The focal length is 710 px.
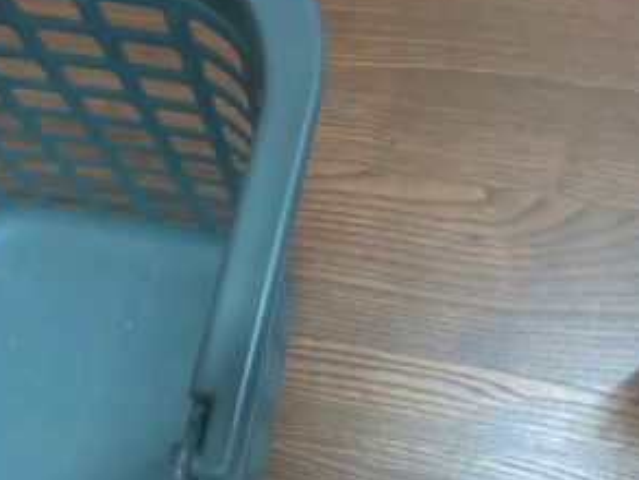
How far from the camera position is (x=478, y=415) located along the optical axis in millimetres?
431

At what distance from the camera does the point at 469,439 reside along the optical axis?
1.401 feet

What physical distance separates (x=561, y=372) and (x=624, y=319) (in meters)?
0.05

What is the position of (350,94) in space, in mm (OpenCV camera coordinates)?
(23, -103, 516)

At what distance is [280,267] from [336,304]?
280 millimetres

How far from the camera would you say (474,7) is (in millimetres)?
528

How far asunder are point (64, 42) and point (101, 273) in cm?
20.3

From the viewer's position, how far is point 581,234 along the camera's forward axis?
0.46 m

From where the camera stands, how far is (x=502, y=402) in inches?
17.00

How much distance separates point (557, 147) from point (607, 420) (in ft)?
0.61

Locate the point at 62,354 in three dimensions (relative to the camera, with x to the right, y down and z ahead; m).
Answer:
(-0.166, 0.075, 0.463)

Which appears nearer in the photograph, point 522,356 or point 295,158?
point 295,158

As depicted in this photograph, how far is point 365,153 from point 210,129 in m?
0.19

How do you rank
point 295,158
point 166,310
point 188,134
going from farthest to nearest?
point 166,310
point 188,134
point 295,158

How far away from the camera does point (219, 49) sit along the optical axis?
0.926 feet

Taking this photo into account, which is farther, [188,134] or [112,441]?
[112,441]

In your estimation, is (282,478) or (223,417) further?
(282,478)

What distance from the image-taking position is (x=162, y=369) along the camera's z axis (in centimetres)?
45.2

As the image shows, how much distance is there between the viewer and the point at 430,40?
20.61 inches

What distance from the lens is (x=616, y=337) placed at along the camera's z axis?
1.434ft

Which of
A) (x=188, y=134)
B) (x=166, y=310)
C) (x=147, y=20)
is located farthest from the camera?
(x=166, y=310)

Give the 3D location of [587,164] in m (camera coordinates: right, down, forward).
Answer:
(0.183, -0.051, 0.478)

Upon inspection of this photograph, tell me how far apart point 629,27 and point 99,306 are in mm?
418
